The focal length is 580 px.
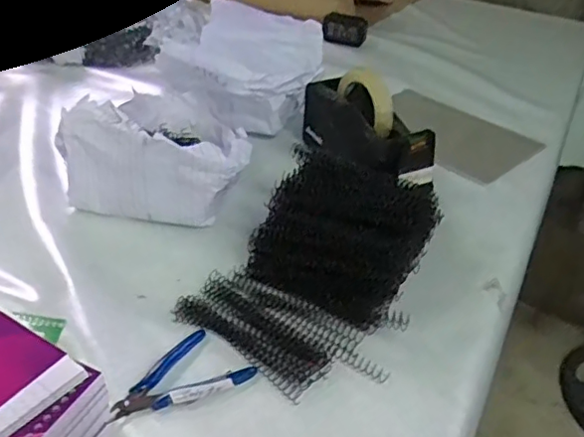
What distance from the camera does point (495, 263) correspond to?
0.63 m

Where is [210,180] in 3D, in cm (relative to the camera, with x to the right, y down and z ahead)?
(-8.7, -4.1, 61.5)

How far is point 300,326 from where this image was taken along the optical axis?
1.793 feet

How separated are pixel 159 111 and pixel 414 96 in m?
0.46

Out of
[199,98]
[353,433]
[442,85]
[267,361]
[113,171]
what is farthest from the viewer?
[442,85]

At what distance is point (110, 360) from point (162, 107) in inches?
17.03

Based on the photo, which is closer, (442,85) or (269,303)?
(269,303)

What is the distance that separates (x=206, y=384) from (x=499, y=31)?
3.451 feet

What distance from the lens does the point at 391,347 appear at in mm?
535

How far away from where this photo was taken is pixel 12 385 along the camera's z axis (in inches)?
12.30

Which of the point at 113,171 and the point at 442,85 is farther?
the point at 442,85

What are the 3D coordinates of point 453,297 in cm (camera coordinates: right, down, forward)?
(16.5, 8.1, 59.1)

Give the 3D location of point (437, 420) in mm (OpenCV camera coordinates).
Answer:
(120, 167, 476)

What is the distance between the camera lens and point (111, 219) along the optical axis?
676 millimetres

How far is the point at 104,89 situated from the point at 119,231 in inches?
16.73

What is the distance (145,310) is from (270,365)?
0.461 feet

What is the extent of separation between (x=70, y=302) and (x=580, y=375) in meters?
1.53

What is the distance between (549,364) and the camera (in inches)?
61.06

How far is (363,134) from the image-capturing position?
74.6 centimetres

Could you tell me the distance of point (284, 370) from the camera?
1.655 feet

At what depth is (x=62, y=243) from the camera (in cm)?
64.0

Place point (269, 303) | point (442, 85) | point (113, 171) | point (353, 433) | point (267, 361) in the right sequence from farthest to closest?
point (442, 85)
point (113, 171)
point (269, 303)
point (267, 361)
point (353, 433)

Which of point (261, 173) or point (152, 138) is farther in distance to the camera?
point (261, 173)
